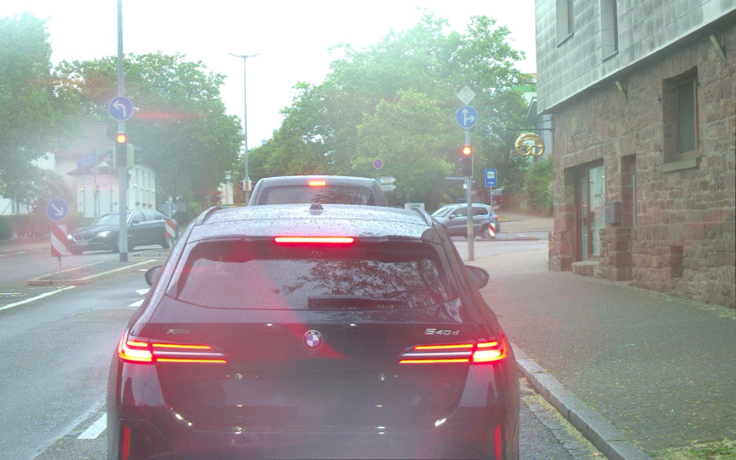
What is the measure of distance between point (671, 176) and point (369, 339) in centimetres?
1474

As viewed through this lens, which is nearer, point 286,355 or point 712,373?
point 286,355

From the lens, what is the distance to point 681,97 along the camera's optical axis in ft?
62.2

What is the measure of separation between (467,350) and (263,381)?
83 centimetres

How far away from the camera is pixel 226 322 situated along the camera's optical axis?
5335mm

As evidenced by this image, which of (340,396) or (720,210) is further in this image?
(720,210)

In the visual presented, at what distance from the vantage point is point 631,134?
21.6m

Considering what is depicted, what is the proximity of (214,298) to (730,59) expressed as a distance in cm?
1259

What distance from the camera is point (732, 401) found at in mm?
9363

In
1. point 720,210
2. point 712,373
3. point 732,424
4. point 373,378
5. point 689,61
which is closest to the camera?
point 373,378

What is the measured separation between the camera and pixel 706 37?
17154 millimetres

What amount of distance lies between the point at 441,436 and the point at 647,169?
16.9 metres

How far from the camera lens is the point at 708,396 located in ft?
31.6

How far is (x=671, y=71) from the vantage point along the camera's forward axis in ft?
62.7

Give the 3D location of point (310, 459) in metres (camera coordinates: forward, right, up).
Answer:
(5.24, -0.22, -0.93)

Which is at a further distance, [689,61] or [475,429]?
[689,61]

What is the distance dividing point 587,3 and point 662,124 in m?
4.50

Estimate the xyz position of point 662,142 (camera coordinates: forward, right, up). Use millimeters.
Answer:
(19670, 4449, 1242)

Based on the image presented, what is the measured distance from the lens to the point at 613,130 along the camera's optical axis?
74.5 feet

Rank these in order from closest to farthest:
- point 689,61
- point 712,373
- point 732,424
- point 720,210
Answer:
point 732,424, point 712,373, point 720,210, point 689,61

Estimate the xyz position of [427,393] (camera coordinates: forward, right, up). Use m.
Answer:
(5.30, 0.25, -0.67)

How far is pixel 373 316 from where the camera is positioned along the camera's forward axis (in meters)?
5.34

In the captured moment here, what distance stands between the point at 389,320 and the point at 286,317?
1.36 feet
